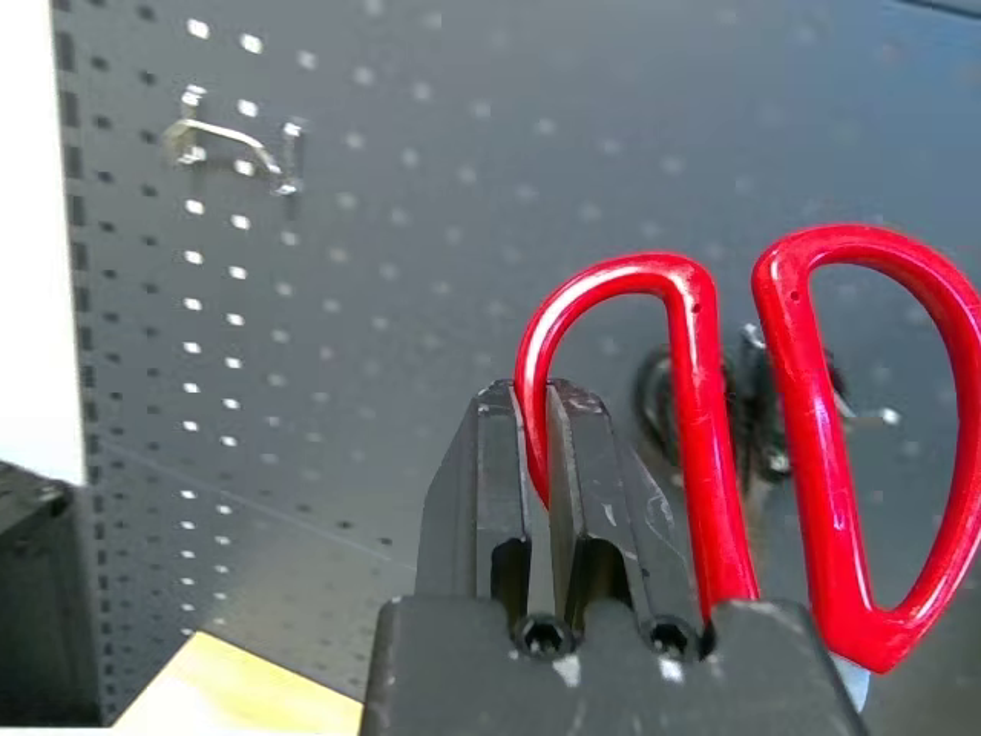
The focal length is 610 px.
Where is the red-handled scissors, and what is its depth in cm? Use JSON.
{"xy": [869, 635], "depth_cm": 9.4}
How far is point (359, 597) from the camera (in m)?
0.339
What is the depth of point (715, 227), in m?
0.216
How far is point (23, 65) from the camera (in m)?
0.333
